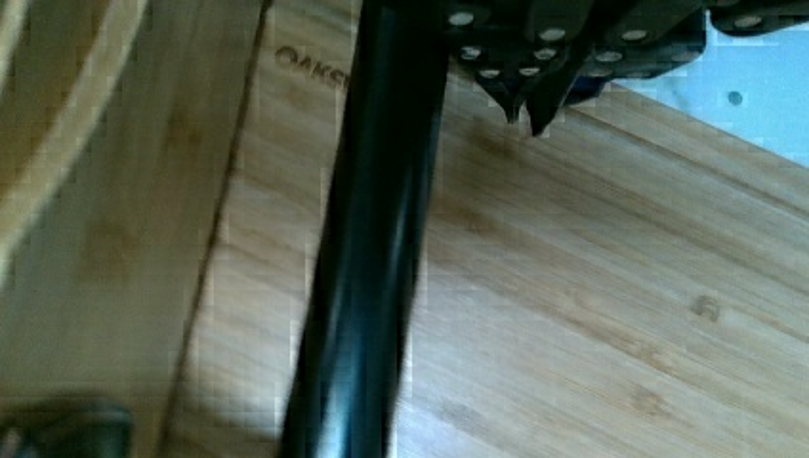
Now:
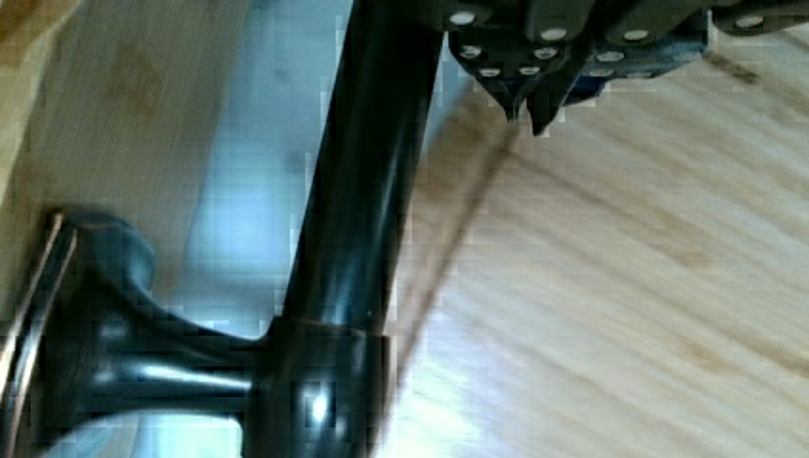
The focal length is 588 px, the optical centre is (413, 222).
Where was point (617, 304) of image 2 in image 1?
[231, 355]
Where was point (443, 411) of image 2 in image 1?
out of view
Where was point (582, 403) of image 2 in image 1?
out of view
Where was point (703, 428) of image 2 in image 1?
out of view
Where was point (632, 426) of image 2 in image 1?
out of view
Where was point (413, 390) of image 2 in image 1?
out of view
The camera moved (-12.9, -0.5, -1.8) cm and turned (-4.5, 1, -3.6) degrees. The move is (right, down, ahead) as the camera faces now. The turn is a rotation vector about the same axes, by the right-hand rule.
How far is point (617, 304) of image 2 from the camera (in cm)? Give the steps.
Same point in image 1: (231, 355)
Lens distortion: small
With the camera's turn undone = (231, 355) rotated by (4.5, -1, 3.6) degrees = (216, 296)
Shift in x = 216 - 617 = -401 px
Pixels from centre = 216 - 413 = -197 px
Depth = (focal length * move right - pixels from centre * move ahead) / shift = (588 * (-12.9) - (-197) * (-1.8)) / (-401) = (-7585.2 - 354.6) / (-401) = -7939.8 / (-401) = 19.8 cm
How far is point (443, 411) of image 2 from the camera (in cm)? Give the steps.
Same point in image 1: out of view, so can't triangulate
Estimated depth ≈ 18.6 cm
